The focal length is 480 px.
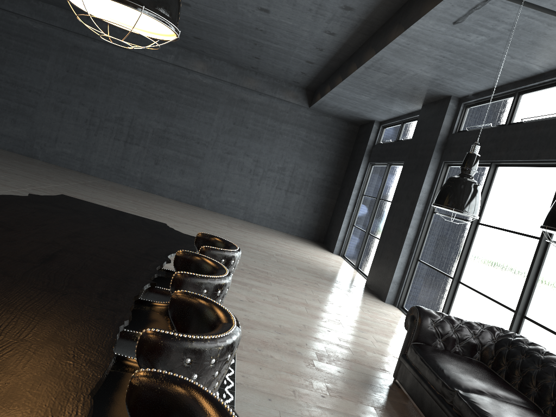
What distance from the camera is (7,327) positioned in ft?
4.76

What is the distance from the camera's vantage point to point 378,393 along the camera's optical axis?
4314mm

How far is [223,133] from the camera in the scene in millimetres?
14406

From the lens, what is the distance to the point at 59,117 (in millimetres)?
13992

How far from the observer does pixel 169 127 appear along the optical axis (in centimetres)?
1426

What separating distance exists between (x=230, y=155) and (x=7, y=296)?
12.9m

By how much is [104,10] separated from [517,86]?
228 inches

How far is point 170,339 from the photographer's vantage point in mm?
1315

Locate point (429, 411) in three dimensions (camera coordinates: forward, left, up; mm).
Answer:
(3932, -1235, -1696)

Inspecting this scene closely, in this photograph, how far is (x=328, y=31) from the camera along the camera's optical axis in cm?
863

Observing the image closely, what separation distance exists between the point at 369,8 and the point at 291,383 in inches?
215

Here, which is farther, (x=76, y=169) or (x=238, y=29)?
(x=76, y=169)

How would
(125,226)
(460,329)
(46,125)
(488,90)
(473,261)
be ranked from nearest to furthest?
(125,226)
(460,329)
(473,261)
(488,90)
(46,125)

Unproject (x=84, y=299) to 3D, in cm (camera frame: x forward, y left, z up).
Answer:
(186, 75, -37)

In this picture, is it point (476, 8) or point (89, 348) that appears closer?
point (89, 348)

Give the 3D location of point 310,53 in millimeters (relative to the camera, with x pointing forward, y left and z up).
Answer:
(10413, -699, 3247)

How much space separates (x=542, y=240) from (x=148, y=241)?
4248 millimetres

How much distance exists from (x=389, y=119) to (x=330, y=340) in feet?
26.7

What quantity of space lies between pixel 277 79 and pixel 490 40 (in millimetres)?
9184

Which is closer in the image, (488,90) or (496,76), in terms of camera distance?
(496,76)

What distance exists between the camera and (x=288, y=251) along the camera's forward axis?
36.6ft

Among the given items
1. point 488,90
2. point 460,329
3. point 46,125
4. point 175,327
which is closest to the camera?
point 175,327

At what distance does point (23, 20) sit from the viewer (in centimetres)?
1370
